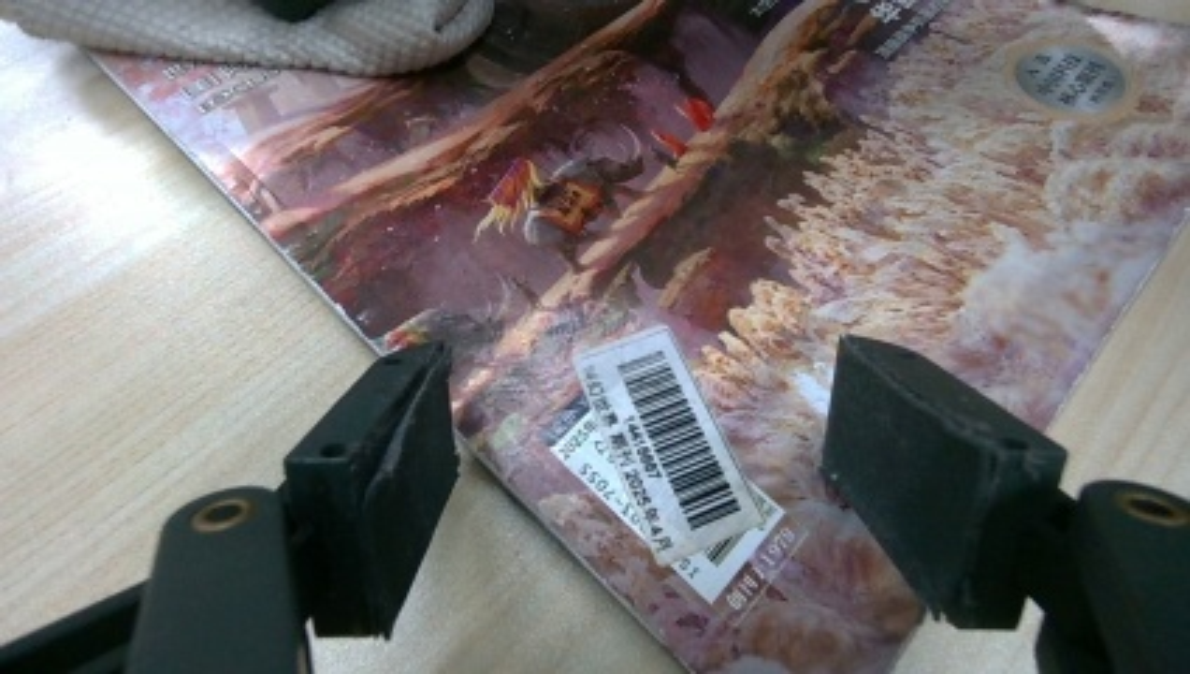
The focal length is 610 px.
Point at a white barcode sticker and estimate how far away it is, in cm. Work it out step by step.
Pixel: (666, 445)
Edges: (618, 343), (710, 542)
Size in the image = sqrt((710 - 618)^2 + (542 - 343)^2) = 219 px
Real size ≈ 3.9 cm
Depth = focal length * real size / size in the image = 610 * 3.9 / 219 = 10.9 cm
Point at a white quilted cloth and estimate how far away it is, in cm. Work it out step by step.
Pixel: (366, 37)
Edges: (51, 37), (475, 37)
Size in the image = 475 - 51 = 424 px
Real size ≈ 10.7 cm
Depth = focal length * real size / size in the image = 610 * 10.7 / 424 = 15.4 cm
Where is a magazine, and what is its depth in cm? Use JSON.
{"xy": [655, 197], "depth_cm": 13.3}
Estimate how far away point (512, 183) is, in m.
0.135
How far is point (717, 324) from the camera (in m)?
0.119
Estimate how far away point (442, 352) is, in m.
0.092
